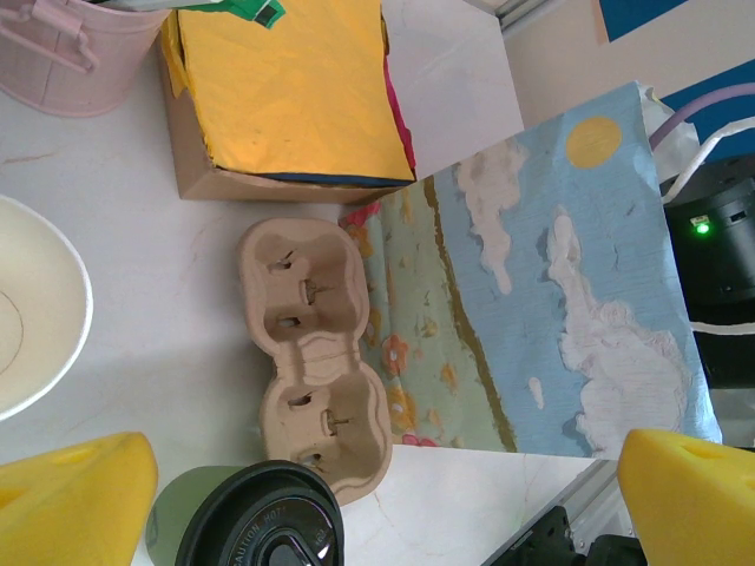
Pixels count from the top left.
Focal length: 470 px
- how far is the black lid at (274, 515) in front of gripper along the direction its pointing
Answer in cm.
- Looks like 8.1 cm.
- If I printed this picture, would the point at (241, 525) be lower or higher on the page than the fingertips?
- In the picture, the point at (241, 525) appears lower than the fingertips.
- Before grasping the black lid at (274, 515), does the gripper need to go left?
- Yes
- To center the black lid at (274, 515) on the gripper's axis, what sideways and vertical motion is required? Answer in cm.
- It's 5.2 cm left and 12.4 cm down.
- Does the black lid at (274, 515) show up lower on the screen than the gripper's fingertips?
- Yes.
